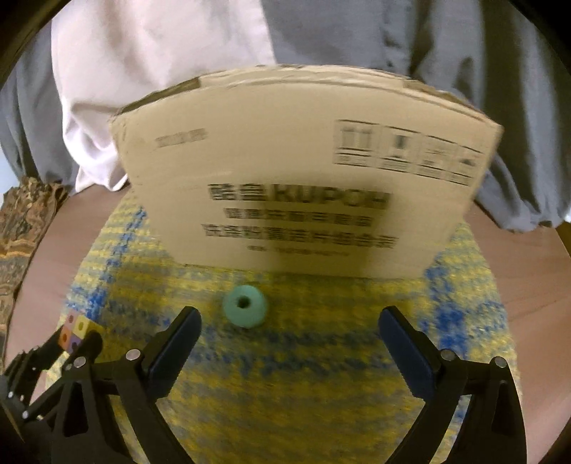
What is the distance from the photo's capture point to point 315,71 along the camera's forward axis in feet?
0.552

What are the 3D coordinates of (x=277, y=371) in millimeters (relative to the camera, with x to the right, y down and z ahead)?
(-8, 90, 140)

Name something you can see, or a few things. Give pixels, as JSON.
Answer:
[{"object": "teal foam ring", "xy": [245, 306]}]

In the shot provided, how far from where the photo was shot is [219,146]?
9.9cm

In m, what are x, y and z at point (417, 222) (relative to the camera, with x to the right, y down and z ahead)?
(0.081, -0.014, 0.122)

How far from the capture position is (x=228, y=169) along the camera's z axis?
110mm

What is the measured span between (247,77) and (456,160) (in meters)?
0.207

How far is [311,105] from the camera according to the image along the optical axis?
79 mm

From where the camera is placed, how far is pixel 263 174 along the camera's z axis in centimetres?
11.1

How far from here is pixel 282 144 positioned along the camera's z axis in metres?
0.096

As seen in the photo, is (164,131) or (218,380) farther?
(218,380)

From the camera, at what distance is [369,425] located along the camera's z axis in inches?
4.21

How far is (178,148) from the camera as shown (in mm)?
100

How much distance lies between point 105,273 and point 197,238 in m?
0.160

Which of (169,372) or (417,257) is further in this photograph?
(417,257)

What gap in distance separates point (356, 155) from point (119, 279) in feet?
0.835

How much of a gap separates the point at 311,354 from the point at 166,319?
0.414ft

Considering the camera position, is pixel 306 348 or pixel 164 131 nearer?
pixel 164 131
